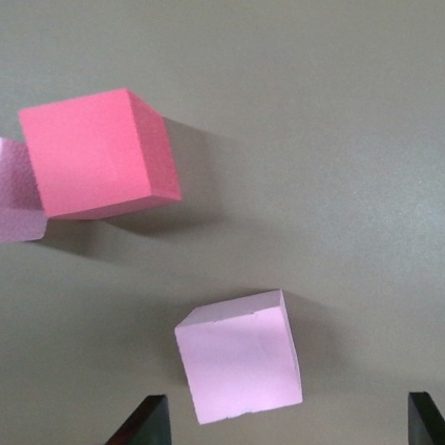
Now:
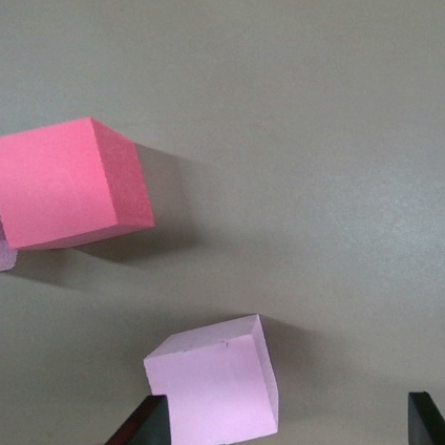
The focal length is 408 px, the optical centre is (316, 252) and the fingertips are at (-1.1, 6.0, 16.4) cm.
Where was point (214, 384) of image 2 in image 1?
[243, 354]
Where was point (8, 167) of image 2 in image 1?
[46, 136]
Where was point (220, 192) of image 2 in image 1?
[247, 168]
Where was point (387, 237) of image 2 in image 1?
[410, 217]
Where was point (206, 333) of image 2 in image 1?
[233, 305]
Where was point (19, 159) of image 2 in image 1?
[57, 128]
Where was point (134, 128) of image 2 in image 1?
[163, 102]
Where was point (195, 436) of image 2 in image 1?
[224, 403]
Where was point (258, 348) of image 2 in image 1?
[285, 321]
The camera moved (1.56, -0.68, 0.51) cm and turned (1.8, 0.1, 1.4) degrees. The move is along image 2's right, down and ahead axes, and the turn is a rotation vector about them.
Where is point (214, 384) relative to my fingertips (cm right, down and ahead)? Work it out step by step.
Match in image 1: (243, 354)
Lens distortion: small
Without the rotation = (243, 354) rotated by (-1.8, -0.1, -1.4) degrees = (244, 370)
Disparity in x = 244 - 214 = 30 px
Pixels from centre = 244 - 316 = -72 px
Depth = (focal length * move right - pixels from centre * move ahead) / disparity = (408 * 1.56 - (-72) * 0.51) / 30 = (636.48 - (-36.72)) / 30 = 673.2 / 30 = 22.4 cm
Right of the camera = (x - centre x) * depth / focal length = (214 - 316) * 22.4 / 408 = -5.6 cm
Down from the camera = (y - centre y) * depth / focal length = (384 - 252) * 22.4 / 408 = 7.2 cm
Offset = (right, down, depth) - fingertips = (-5.6, 7.2, 22.4) - (-1.1, 6.0, 16.4) = (-4.5, 1.2, 6.0) cm
If I closed now, would that point be between the fingertips? no
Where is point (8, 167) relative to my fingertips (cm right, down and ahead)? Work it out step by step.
Match in image 1: (46, 136)
Lens distortion: small
Without the rotation = (46, 136) rotated by (-1.8, -0.1, -1.4) degrees = (45, 156)
Disparity in x = 45 - 8 = 37 px
Pixels from centre = 45 - 316 = -271 px
Depth = (focal length * move right - pixels from centre * move ahead) / disparity = (408 * 1.56 - (-271) * 0.51) / 37 = (636.48 - (-138.21)) / 37 = 774.69 / 37 = 20.9 cm
Right of the camera ~ -16.0 cm
Down from the camera ~ -4.4 cm
Offset = (right, down, depth) - fingertips = (-16.0, -4.4, 20.9) - (-1.1, 6.0, 16.4) = (-14.9, -10.4, 4.5) cm
If I closed now, would that point be between the fingertips? no
